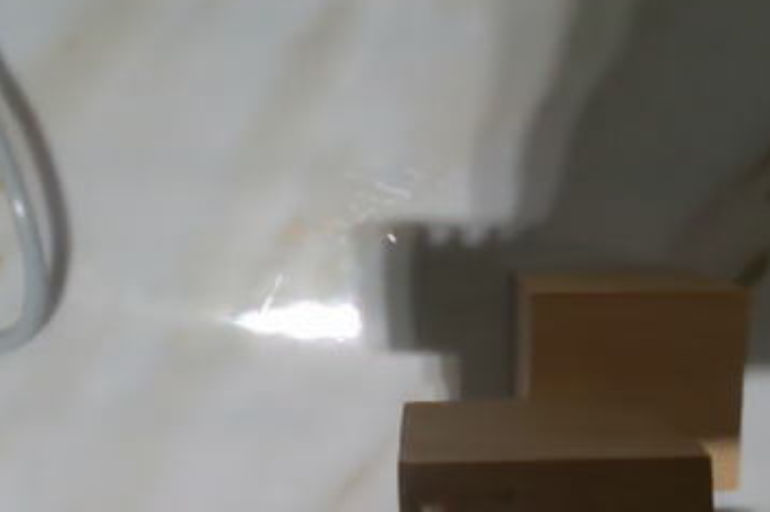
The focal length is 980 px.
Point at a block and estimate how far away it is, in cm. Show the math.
Location: (558, 489)
Endpoints: (402, 507), (712, 507)
Span in pixels = 712 - 402 = 310 px
Real span ≈ 5.0 cm
Depth = focal length * real span / span in pixels = 980 * 5.0 / 310 = 15.8 cm
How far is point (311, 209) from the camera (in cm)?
33.1
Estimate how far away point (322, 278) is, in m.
0.335
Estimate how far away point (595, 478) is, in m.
0.160
